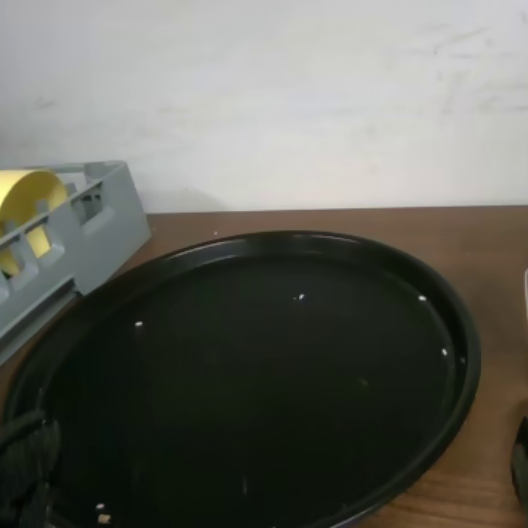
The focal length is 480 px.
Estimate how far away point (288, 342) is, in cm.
39.5
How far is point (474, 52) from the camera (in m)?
0.512
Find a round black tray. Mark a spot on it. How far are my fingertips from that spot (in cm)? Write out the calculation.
Where the fingertips would meet: pixel (282, 437), depth: about 9.5 cm
Round black tray: pixel (253, 380), depth: about 35.9 cm
Forward = object depth - fingertip depth = 35.9 - 9.5 = 26.4 cm
Right of the fingertips: about -2.3 cm
Down from the fingertips: about 5.4 cm
Total distance = sqrt(forward^2 + right^2 + down^2) = sqrt(26.4^2 + (-2.3)^2 + 5.4^2) = 27.0 cm
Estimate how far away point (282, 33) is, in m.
0.549
